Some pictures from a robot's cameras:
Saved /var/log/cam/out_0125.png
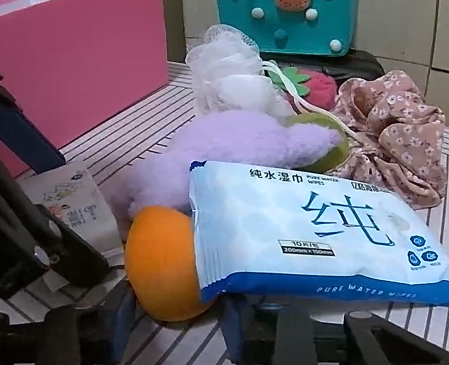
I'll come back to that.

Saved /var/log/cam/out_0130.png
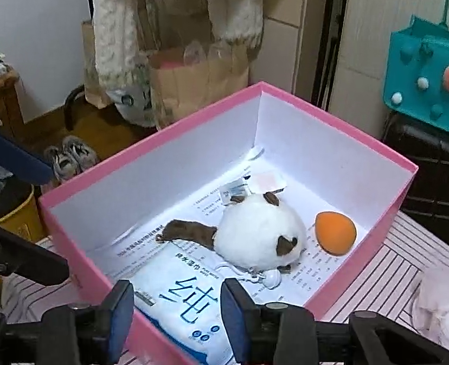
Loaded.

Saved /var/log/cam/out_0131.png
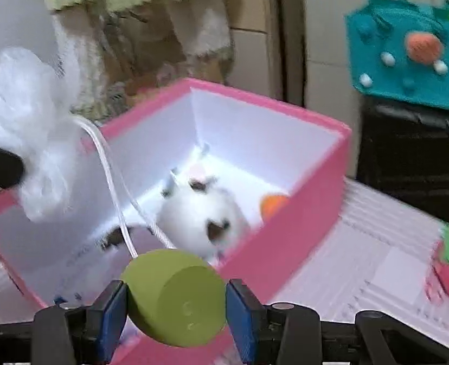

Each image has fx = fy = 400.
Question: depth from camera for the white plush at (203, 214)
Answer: Roughly 0.340 m from the viewpoint.

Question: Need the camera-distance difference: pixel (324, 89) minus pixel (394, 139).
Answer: It's 0.266 m deeper.

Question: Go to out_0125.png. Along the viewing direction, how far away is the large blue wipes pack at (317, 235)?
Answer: Its depth is about 0.158 m.

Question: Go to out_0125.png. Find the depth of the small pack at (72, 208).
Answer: It's 0.187 m away.

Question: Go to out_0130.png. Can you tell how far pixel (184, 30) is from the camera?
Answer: I'd estimate 1.422 m.

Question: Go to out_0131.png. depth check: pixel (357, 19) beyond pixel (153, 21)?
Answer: No.

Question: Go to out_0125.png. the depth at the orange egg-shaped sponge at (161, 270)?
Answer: About 0.133 m.

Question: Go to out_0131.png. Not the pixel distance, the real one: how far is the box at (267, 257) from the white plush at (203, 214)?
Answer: About 0.073 m.

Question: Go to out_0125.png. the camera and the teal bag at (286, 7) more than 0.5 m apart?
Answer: Yes.

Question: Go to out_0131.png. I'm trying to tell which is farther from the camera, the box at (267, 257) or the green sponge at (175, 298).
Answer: The box is farther.

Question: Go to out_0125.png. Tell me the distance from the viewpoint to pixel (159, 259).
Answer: 0.135 m or so.

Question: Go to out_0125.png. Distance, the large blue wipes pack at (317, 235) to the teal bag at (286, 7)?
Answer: Roughly 0.756 m.

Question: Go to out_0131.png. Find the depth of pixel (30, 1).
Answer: Estimated at 1.313 m.

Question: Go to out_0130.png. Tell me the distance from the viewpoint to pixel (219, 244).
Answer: 0.381 m or so.

